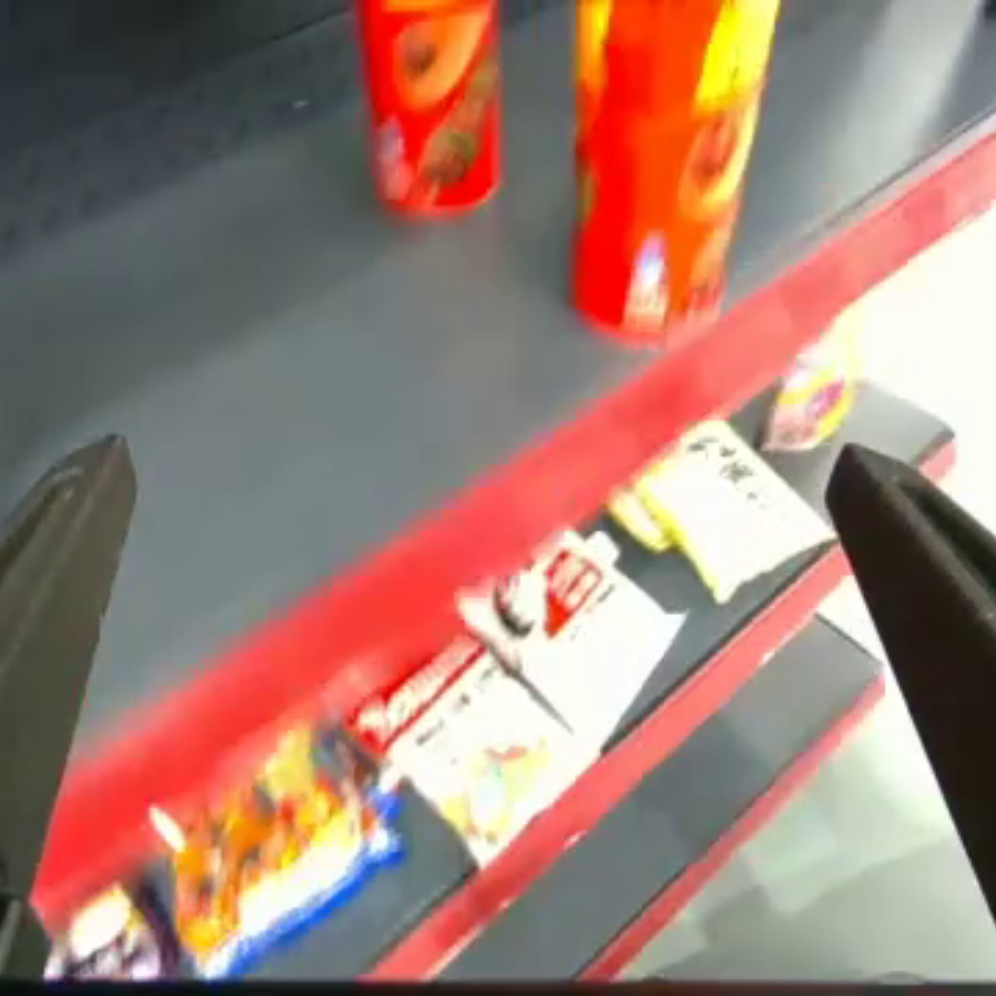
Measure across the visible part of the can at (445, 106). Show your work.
Real span ≈ 6.2 cm
Edges: (371, 108), (496, 105)
Span in the image = √((496 - 371)² + (108 - 105)²) = 125 px
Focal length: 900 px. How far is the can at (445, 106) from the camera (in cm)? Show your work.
Depth = focal length · real span / span in the image = 900 · 6.2 / 125 = 44.6 cm
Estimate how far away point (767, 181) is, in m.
0.45
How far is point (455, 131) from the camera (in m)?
0.44
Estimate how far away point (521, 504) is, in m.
0.35
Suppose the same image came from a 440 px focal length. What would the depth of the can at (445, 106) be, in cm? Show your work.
Depth = focal length · real span / span in the image = 440 · 6.2 / 125 = 21.8 cm
